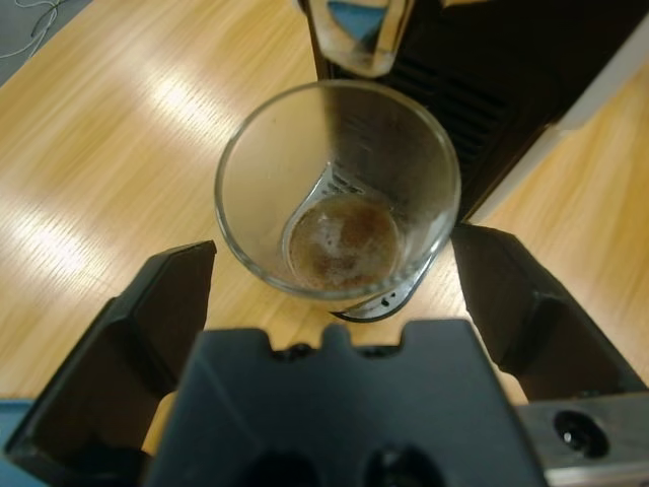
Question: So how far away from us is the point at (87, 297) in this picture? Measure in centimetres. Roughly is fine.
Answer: Approximately 20 cm.

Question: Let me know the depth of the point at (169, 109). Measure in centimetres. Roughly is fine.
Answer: Approximately 24 cm.

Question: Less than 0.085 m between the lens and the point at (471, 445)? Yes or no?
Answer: Yes.

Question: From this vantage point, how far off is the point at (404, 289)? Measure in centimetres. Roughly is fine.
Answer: Approximately 16 cm.

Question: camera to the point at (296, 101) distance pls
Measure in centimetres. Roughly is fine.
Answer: Approximately 10 cm.

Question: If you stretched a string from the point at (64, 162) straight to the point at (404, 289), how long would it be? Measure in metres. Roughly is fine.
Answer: Approximately 0.27 m.

